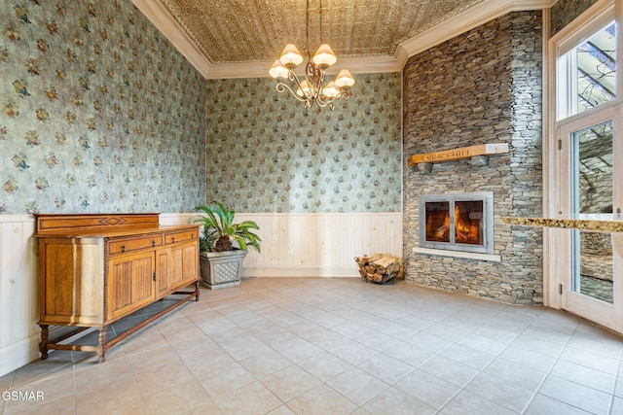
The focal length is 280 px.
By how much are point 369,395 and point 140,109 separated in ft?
11.8

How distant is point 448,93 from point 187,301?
14.2 feet

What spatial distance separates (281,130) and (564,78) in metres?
3.70

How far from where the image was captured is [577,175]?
2.94 m

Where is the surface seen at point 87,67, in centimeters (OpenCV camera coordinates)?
(-203, -127, 249)

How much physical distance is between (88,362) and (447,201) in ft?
13.6

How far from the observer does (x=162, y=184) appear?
11.7ft

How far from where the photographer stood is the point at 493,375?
1823 millimetres

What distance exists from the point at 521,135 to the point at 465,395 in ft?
9.76

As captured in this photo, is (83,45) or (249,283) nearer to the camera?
(83,45)

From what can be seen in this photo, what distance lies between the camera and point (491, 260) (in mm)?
3379

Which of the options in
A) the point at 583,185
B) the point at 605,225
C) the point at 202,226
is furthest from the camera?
the point at 202,226

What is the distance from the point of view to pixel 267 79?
4.70 metres

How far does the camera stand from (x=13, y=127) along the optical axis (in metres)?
1.93

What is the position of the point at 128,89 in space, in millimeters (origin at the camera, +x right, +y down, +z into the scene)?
(-1988, -1283, 2996)

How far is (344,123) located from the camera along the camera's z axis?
4.62 meters

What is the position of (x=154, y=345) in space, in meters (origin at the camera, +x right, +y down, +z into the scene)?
(-1.29, 1.14, 2.26)

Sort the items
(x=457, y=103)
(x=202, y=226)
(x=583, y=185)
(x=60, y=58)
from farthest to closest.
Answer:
(x=202, y=226) > (x=457, y=103) > (x=583, y=185) > (x=60, y=58)

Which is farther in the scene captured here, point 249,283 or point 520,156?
point 249,283

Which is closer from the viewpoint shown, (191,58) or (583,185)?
(583,185)

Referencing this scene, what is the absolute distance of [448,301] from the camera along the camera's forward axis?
10.9 feet

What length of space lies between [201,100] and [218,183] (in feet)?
4.61

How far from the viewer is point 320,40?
13.3 ft
